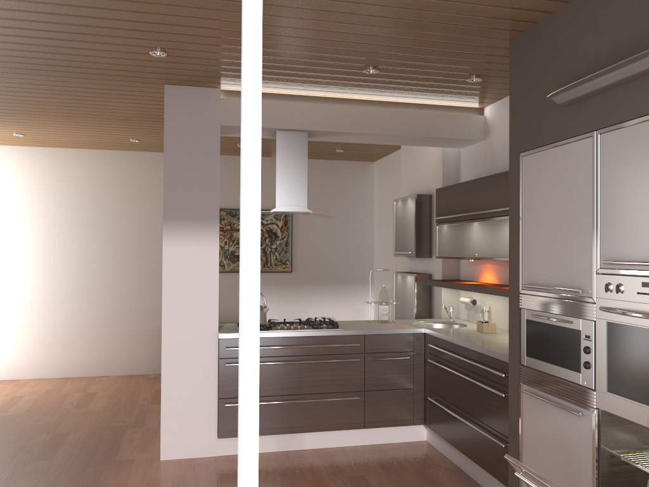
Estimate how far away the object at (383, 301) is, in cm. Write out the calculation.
Endpoints: (384, 284), (384, 322)
Physical size ~ 32.5 cm
Apparent size = 322 - 284 = 38 px
Focal length ~ 560 px
Depth = focal length * physical size / apparent size = 560 * 32.5 / 38 = 478.9 cm
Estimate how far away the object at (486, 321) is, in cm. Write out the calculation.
Endpoints: (486, 306), (486, 333)
Physical size ~ 20.1 cm
Apparent size = 333 - 306 = 27 px
Depth = focal length * physical size / apparent size = 560 * 20.1 / 27 = 416.9 cm
